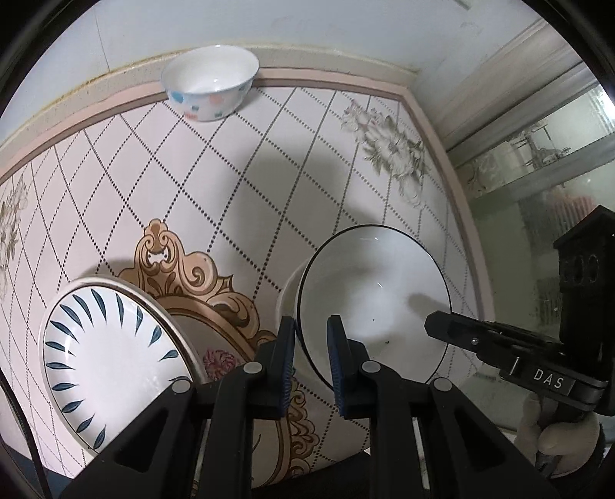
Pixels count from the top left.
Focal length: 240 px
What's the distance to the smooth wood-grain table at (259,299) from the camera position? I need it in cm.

I can't see the smooth wood-grain table here.

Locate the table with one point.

(246,161)

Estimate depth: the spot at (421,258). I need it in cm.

17.6 cm

